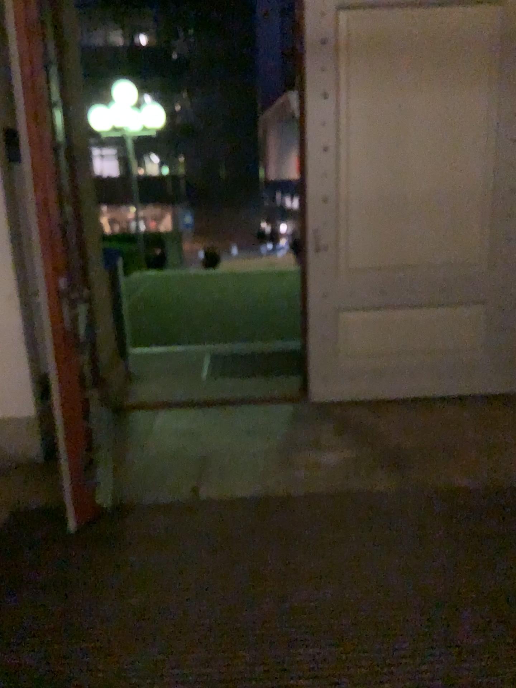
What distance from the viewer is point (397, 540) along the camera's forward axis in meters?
2.50

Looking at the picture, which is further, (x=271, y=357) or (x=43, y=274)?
(x=271, y=357)

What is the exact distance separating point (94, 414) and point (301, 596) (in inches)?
81.5

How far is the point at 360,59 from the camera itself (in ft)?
11.6

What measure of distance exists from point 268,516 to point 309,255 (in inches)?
70.3

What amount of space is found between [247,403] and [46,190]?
2215mm

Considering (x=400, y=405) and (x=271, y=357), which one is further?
(x=271, y=357)

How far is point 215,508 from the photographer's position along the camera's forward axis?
2.80 metres

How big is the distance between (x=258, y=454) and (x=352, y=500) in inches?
27.7

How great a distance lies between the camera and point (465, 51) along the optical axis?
353 cm

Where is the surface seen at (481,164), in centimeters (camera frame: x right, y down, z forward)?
(142, -109, 369)

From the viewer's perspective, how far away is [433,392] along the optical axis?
404 cm

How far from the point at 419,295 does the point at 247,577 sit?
2296mm

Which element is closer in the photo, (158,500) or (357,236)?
(158,500)

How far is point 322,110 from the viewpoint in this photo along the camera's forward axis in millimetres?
3588

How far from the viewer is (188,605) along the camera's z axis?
7.11 ft

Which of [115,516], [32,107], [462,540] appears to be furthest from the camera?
[115,516]

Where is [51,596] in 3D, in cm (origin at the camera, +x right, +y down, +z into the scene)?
(-79, 99, 223)

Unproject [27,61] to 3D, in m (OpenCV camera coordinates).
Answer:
(-0.87, -1.04, 2.21)

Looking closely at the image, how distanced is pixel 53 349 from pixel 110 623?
108 centimetres

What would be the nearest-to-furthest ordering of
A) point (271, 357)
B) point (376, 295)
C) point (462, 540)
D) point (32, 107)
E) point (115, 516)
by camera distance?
point (32, 107)
point (462, 540)
point (115, 516)
point (376, 295)
point (271, 357)

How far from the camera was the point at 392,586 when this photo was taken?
7.32 ft

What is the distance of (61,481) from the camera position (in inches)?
99.8
